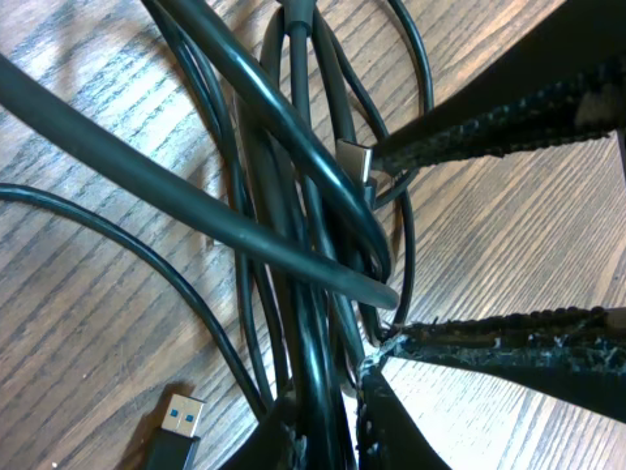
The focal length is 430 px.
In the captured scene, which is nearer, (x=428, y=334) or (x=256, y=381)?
(x=428, y=334)

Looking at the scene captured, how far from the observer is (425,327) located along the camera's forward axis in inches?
4.32

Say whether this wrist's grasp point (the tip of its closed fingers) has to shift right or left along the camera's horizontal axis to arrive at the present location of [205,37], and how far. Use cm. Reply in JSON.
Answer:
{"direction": "left", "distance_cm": 2.2}

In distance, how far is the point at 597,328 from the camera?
8.3 centimetres

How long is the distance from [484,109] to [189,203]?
7.3 centimetres

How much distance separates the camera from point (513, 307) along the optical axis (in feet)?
0.73

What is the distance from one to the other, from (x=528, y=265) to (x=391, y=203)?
0.10 meters

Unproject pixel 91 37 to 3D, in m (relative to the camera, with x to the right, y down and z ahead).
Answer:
(-0.076, -0.068, 0.151)

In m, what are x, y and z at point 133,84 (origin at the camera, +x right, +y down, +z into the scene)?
(-0.064, -0.054, 0.156)

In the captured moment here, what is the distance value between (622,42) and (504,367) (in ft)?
0.23

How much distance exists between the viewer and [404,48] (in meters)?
0.20

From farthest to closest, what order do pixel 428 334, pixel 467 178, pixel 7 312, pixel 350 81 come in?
1. pixel 467 178
2. pixel 350 81
3. pixel 7 312
4. pixel 428 334

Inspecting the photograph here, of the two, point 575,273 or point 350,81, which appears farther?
point 575,273

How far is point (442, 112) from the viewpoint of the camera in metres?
0.10

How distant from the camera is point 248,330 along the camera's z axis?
16.8 centimetres

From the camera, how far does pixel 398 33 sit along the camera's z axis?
0.648ft

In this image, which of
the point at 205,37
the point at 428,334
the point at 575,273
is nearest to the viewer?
the point at 205,37

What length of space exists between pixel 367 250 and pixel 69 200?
0.371 feet

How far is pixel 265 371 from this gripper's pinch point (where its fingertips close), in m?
0.08

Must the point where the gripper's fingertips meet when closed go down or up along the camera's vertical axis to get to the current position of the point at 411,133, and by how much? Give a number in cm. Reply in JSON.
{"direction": "up", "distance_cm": 6.1}

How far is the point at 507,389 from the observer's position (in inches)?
8.69

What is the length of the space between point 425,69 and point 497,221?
0.285 feet

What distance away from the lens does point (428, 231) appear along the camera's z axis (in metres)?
0.20

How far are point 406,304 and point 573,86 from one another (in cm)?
12.5

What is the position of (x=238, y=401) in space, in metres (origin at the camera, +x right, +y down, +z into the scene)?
(-0.029, 0.065, 0.168)

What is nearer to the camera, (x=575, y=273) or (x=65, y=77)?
(x=65, y=77)

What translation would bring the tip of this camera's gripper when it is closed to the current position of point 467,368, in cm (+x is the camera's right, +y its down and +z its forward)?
(3.1, -0.2, 0.4)
